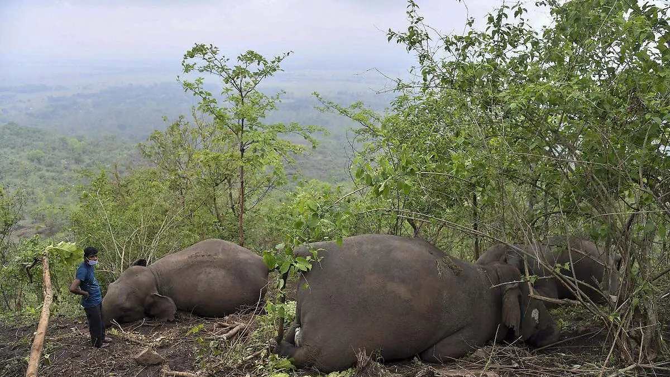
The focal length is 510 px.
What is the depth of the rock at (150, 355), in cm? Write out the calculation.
Edge pixels: (134, 360), (161, 356)
Real size ≈ 32.5 cm
Size in pixels = sqrt((161 - 134)^2 + (360 - 356)^2) = 27 px
Distance = focal length * real size / size in pixels = 510 * 32.5 / 27 = 613.9 cm
